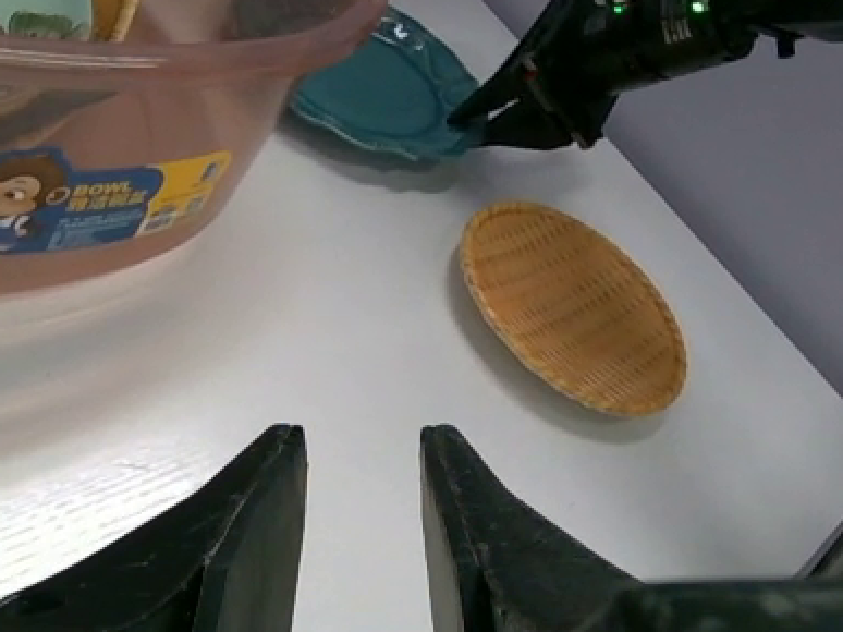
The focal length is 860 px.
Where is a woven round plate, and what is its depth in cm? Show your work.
Position in the image: (563, 295)
Opposite edges: (479, 213), (670, 404)
Apparent size = sqrt((670 - 479)^2 + (404 - 213)^2) = 270 px
Real size ≈ 17.6 cm
Depth = focal length * real size / apparent size = 860 * 17.6 / 270 = 56.1 cm
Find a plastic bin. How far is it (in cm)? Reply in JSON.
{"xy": [155, 120], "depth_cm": 31.6}
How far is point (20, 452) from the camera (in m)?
0.344
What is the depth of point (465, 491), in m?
0.106
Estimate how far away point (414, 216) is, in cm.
57.4
